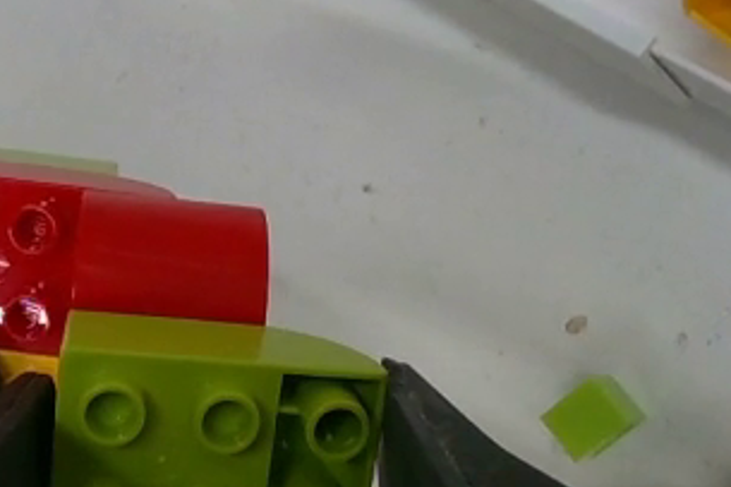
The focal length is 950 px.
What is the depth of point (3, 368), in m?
0.167
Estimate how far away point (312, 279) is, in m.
0.278
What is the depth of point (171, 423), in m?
0.132
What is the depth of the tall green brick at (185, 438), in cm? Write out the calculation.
Real size ≈ 4.5 cm
Edge pixels: (58, 429), (375, 453)
Size in the image = √((375 - 58)² + (453 - 429)²) = 318 px
Distance from the camera = focal length × real size / size in the image = 950 × 4.5 / 318 = 13.4 cm
